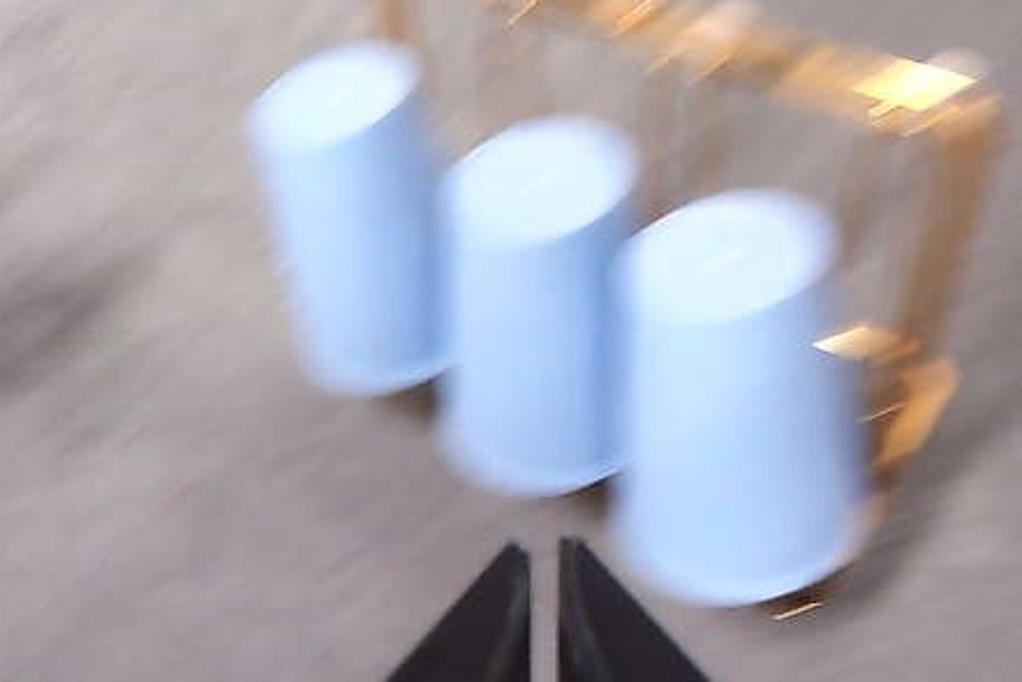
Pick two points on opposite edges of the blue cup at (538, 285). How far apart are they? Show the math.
Real size: about 12.7 cm
Opposite edges: (536, 493), (540, 119)
Size in the image = sqrt((540 - 536)^2 + (493 - 119)^2) = 374 px
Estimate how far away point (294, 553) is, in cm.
41.9
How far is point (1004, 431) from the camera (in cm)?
41.2
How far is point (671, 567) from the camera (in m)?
0.33
